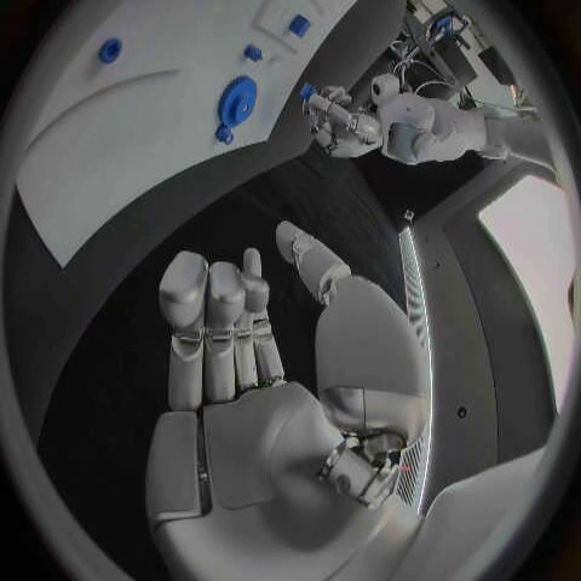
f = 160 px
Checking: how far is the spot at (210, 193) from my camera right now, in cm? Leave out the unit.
30.2
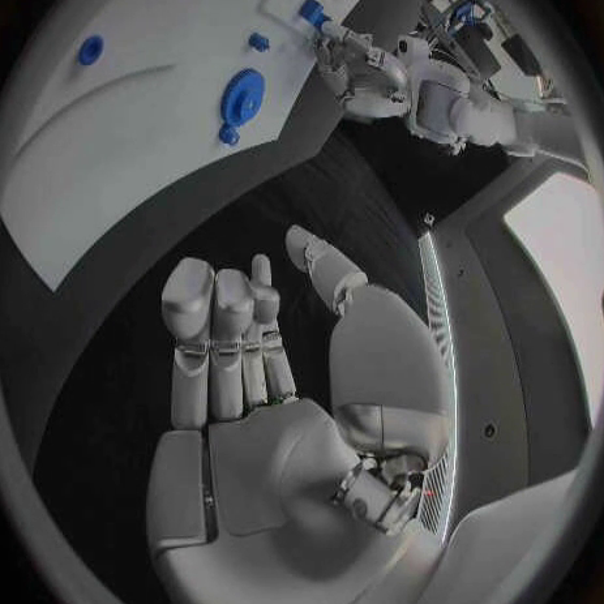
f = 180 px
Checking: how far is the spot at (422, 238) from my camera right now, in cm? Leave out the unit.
252.2
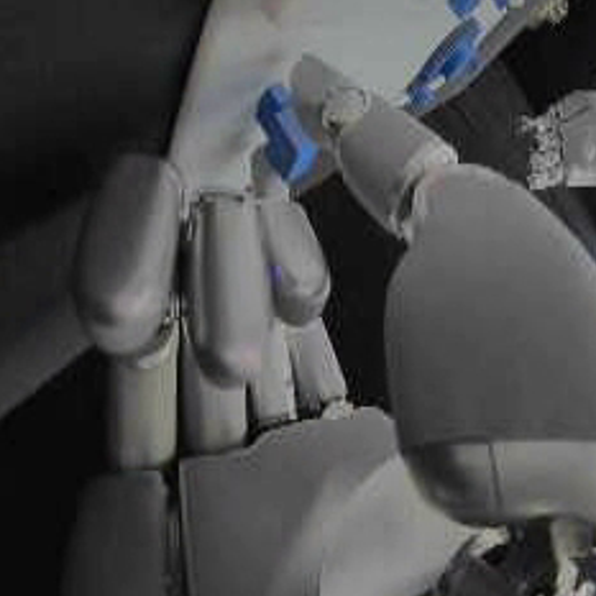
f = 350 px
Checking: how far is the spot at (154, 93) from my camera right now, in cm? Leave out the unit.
8.9
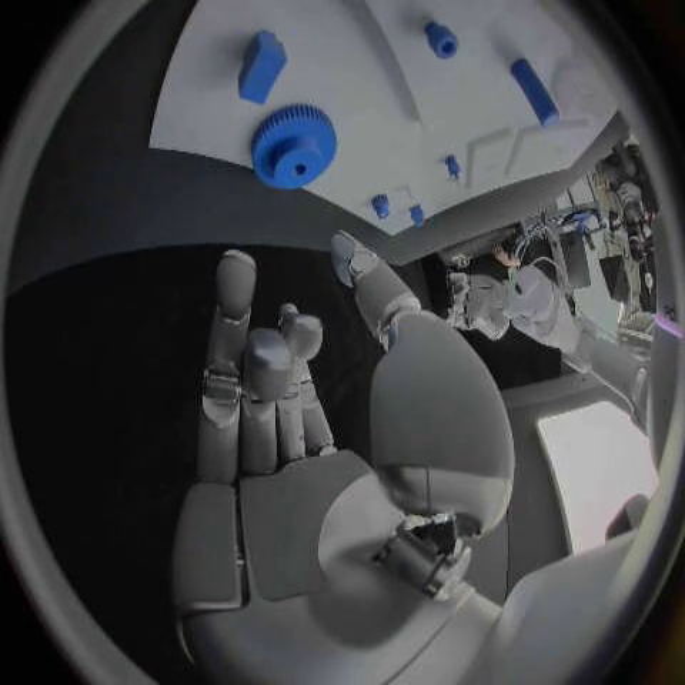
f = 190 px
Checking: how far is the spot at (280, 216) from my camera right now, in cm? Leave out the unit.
21.9
